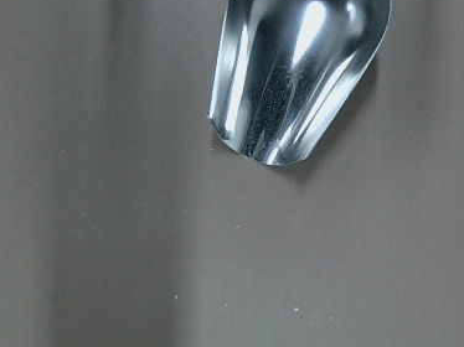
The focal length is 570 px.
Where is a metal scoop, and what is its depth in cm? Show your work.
Pixel: (308, 10)
Opposite edges: (225, 17), (374, 52)
Apparent size = sqrt((374 - 225)^2 + (52 - 17)^2) = 153 px
True size ≈ 9.3 cm
Distance from the camera = focal length * true size / apparent size = 570 * 9.3 / 153 = 34.6 cm
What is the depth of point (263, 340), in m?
0.38
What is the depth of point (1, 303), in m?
0.38
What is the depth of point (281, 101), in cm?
35.8
